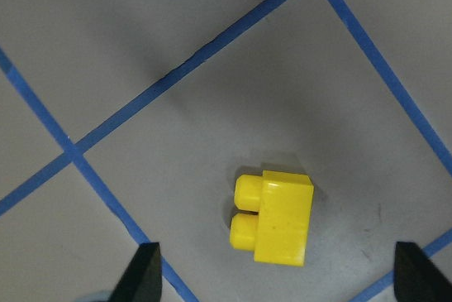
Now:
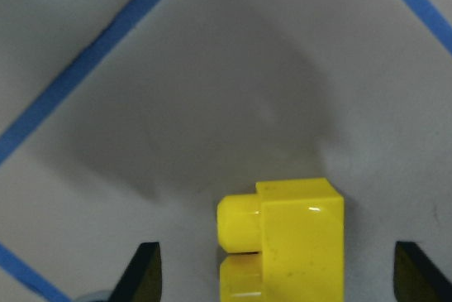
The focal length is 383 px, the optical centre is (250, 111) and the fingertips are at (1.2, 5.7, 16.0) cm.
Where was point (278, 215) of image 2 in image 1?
[272, 190]
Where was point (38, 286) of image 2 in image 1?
[118, 211]
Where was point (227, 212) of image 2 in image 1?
[242, 183]
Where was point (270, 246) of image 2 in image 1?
[264, 207]
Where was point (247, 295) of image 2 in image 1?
[246, 238]
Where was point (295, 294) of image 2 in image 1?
[275, 241]
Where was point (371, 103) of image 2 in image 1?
[345, 132]
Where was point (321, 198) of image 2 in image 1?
[300, 184]
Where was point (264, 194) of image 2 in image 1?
[266, 176]
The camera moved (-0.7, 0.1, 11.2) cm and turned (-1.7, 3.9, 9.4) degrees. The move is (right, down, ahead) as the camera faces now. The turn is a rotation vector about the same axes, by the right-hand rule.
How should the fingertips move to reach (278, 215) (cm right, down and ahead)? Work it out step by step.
Match in image 1: (272, 190)
Lens distortion: small
Corrected for the turn = (272, 190) rotated by (1.7, -3.9, -9.4) degrees = (258, 176)
Parallax in y = 176 - 215 = -39 px
Pixels from centre = 176 - 111 = 65 px
Depth = (focal length · move down - pixels from centre · move ahead) / parallax = (383 · 0.1 - 65 · 11.2) / (-39) = (38.3 - 728) / (-39) = -689.7 / (-39) = 17.7 cm
Right of the camera = (x - centre x) · depth / focal length = (278 - 250) · 17.7 / 383 = 1.3 cm
Down from the camera = (y - centre y) · depth / focal length = (215 - 111) · 17.7 / 383 = 4.8 cm
Offset = (right, down, depth) - fingertips = (1.3, 4.8, 17.7) - (1.2, 5.7, 16.0) = (0.1, -0.9, 1.7) cm
Is that point where the fingertips would close? no
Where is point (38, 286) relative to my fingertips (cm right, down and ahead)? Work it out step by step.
Match in image 1: (118, 211)
Lens distortion: small
Corrected for the turn = (118, 211) rotated by (1.7, -3.9, -9.4) degrees = (107, 224)
Parallax in x = 107 - 38 = 69 px
Pixels from centre = 107 - 250 = -143 px
Depth = (focal length · move right - pixels from centre · move ahead) / parallax = (383 · (-0.7) - (-143) · 11.2) / 69 = (-268.1 - (-1601.6)) / 69 = 1333.5 / 69 = 19.3 cm
Right of the camera = (x - centre x) · depth / focal length = (38 - 250) · 19.3 / 383 = -10.7 cm
Down from the camera = (y - centre y) · depth / focal length = (286 - 111) · 19.3 / 383 = 8.8 cm
Offset = (right, down, depth) - fingertips = (-10.7, 8.8, 19.3) - (1.2, 5.7, 16.0) = (-11.9, 3.1, 3.3) cm
Is that point where the fingertips would close? no
